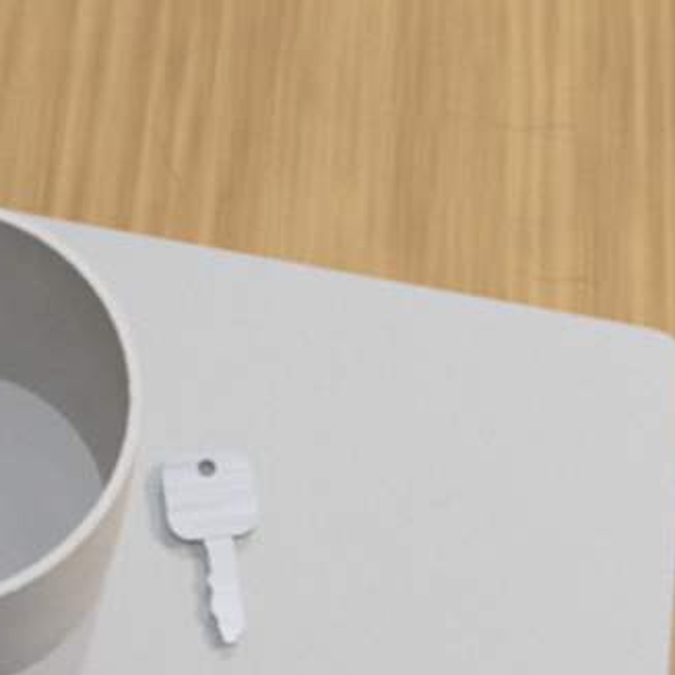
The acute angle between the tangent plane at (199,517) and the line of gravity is 90°.
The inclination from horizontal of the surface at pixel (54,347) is 87°.
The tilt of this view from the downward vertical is 26°.
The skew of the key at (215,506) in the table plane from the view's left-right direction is 81°.
